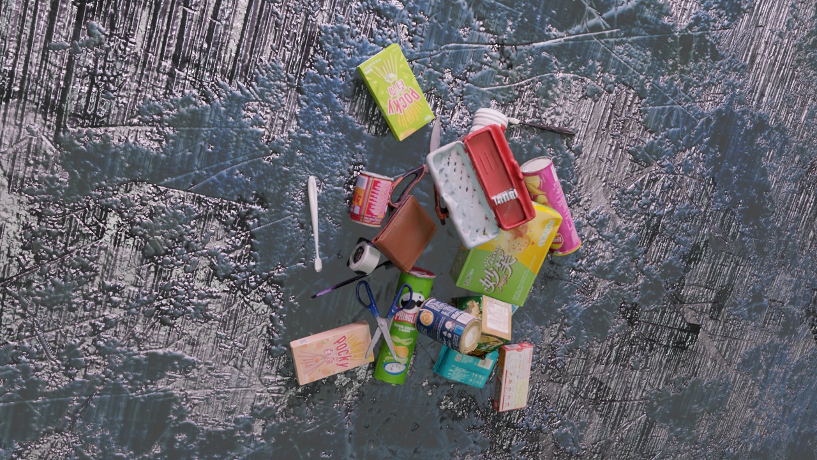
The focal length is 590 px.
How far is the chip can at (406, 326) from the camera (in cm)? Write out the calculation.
Edge pixels: (420, 267), (388, 383)
Real size parallel to the image plane ≈ 24.1 cm
Size in pixels = √((420 − 388)² + (383 − 267)²) = 120 px
Depth = focal length × real size / size in pixels = 590 × 24.1 / 120 = 118.5 cm
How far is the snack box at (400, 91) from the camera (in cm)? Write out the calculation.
Edge pixels: (376, 54), (418, 130)
Real size parallel to the image plane ≈ 16.0 cm
Size in pixels = √((418 − 376)² + (130 − 54)²) = 87 px
Depth = focal length × real size / size in pixels = 590 × 16.0 / 87 = 108.5 cm
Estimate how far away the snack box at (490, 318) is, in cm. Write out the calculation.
Edge pixels: (454, 306), (517, 306)
Real size parallel to the image plane ≈ 12.9 cm
Size in pixels = 517 − 454 = 63 px
Depth = focal length × real size / size in pixels = 590 × 12.9 / 63 = 120.8 cm
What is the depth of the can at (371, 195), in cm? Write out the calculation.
Edge pixels: (377, 174), (364, 224)
Real size parallel to the image plane ≈ 9.7 cm
Size in pixels = √((377 − 364)² + (224 − 174)²) = 52 px
Depth = focal length × real size / size in pixels = 590 × 9.7 / 52 = 110.1 cm
